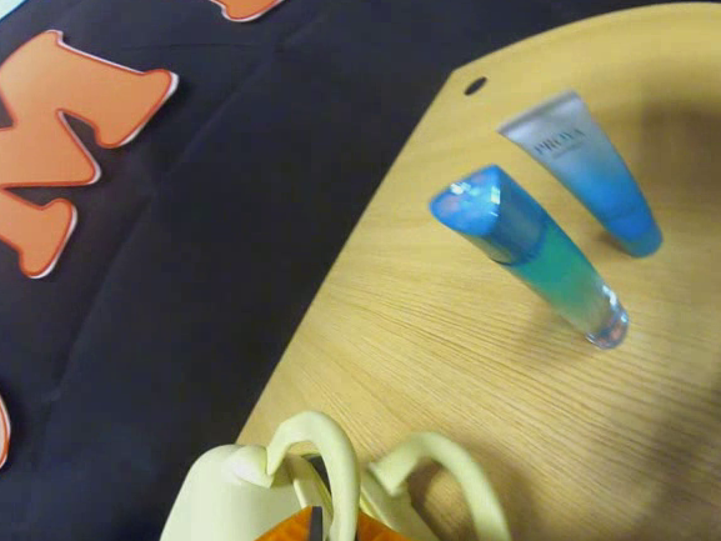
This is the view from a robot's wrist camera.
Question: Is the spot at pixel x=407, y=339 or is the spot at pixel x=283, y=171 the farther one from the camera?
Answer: the spot at pixel x=283, y=171

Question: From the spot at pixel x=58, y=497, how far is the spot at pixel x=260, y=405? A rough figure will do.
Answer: about 18 in

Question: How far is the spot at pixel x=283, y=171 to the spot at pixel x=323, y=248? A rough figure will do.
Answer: about 6 in

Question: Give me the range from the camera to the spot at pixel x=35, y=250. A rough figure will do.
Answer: about 18 in

